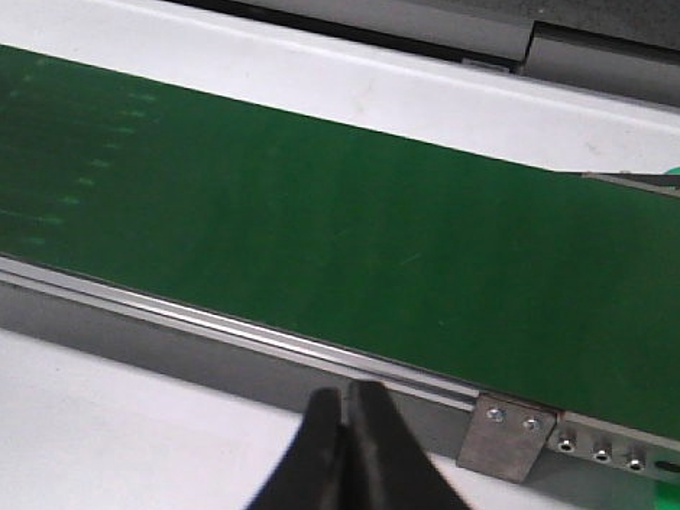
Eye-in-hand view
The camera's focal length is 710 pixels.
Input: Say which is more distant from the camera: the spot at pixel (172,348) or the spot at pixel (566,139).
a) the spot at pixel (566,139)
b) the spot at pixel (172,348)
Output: a
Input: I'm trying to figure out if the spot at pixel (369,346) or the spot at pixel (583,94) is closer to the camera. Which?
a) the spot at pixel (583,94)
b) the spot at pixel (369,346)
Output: b
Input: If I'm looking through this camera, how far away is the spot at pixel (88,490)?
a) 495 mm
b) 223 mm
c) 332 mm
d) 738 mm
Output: c
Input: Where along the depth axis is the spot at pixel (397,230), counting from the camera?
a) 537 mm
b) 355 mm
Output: b
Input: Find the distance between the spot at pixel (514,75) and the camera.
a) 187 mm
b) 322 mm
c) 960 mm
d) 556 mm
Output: d
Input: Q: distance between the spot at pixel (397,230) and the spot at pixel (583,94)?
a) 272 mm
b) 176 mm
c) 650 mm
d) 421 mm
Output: a
